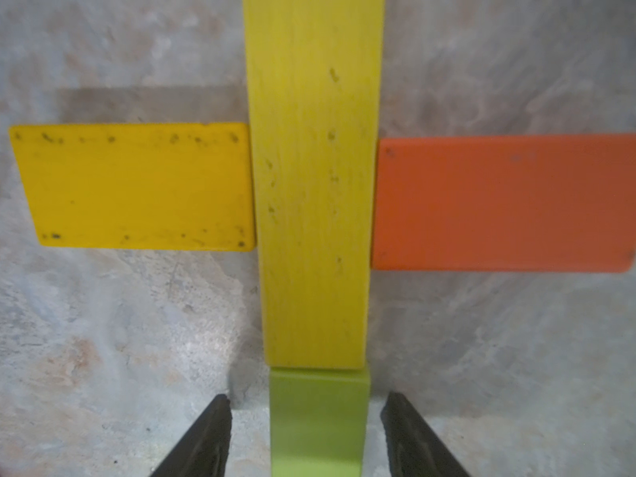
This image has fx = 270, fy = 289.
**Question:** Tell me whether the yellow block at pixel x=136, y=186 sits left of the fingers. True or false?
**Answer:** true

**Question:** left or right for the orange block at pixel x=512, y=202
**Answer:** right

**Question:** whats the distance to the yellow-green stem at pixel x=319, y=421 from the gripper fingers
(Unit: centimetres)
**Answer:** 2 cm

